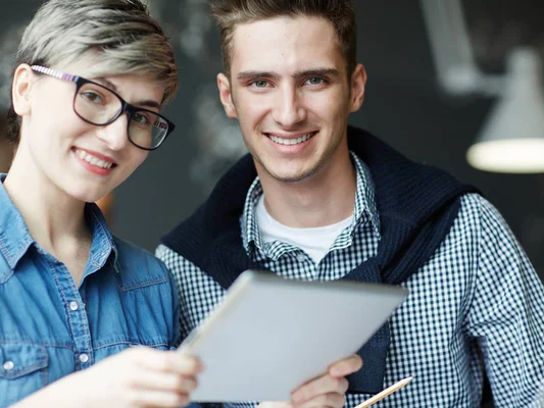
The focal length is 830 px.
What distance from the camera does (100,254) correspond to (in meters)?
1.67

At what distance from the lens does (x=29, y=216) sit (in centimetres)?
158

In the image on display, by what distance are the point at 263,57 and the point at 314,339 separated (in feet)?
3.11

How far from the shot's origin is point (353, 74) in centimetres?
230

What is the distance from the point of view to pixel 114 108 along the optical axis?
4.99 feet

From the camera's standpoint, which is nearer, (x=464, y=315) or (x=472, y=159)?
(x=464, y=315)

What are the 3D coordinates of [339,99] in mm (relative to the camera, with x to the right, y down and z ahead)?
(173, -269, 2133)

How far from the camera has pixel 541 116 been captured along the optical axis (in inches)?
169

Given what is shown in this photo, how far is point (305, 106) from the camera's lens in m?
2.09

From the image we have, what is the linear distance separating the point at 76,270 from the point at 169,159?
2.93 m

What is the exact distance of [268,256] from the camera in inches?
85.1

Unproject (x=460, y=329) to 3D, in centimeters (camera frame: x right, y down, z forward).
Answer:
(48, 32, 210)

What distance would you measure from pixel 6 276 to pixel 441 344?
109cm

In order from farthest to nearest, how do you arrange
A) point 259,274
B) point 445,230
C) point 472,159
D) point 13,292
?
point 472,159 > point 445,230 > point 13,292 > point 259,274

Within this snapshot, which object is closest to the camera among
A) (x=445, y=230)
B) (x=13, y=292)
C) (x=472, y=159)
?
(x=13, y=292)

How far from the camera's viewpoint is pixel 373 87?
4.67 metres

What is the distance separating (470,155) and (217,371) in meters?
3.60

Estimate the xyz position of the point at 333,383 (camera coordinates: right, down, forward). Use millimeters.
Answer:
(114, 334, 1546)

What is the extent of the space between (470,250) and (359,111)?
2611 mm

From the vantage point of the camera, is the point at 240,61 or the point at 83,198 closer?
the point at 83,198

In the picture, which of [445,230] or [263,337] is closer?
[263,337]

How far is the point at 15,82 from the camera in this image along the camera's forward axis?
5.15ft

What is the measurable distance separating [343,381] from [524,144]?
310cm
